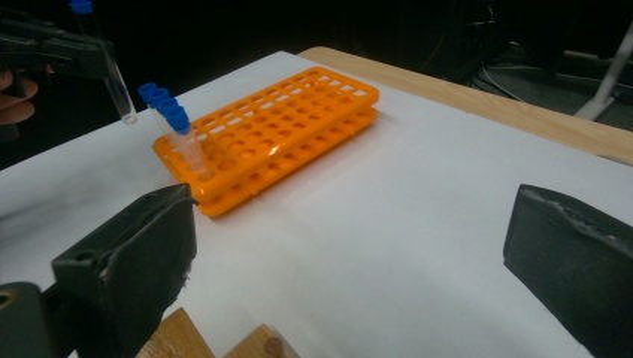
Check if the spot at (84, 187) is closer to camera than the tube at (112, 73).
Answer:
no
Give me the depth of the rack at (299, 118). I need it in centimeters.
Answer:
35.5 cm
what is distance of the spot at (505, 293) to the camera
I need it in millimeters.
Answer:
233 mm
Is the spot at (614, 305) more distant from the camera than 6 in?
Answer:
no
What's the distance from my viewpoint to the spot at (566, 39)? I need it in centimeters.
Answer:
133.8 cm
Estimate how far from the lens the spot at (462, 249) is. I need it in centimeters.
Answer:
26.4 cm
